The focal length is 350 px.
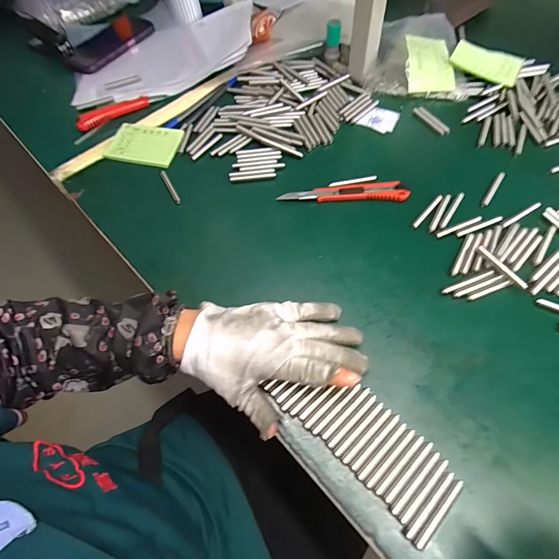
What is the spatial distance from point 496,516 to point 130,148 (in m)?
0.572

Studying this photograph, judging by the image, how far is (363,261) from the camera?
384 mm

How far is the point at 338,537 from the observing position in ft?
1.442

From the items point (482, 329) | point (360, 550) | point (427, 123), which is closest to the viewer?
point (482, 329)

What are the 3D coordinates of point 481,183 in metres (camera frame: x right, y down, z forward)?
(0.245, -0.117, 0.428)

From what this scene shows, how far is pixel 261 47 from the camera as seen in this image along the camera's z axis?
1.972ft

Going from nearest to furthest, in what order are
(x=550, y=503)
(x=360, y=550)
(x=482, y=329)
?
(x=550, y=503) → (x=482, y=329) → (x=360, y=550)

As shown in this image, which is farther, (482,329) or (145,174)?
(145,174)

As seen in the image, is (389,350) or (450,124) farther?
(450,124)

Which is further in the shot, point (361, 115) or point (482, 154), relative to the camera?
point (361, 115)

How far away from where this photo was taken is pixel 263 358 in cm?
29.1

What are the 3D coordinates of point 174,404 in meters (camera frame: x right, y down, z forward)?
(-0.149, 0.178, 0.502)

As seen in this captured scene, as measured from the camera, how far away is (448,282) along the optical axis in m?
0.368

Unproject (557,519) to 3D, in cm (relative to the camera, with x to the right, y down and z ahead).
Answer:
(20.9, 18.0, 26.5)

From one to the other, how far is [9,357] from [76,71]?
0.592 metres

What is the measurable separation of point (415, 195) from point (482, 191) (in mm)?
79

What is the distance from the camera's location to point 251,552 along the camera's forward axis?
399 millimetres

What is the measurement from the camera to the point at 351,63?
1.762ft

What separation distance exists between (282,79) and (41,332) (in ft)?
1.558

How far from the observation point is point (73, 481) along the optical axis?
0.815 feet

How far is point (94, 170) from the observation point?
1.609 ft

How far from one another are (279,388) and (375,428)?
0.087 meters

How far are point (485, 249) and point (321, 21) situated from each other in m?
0.548
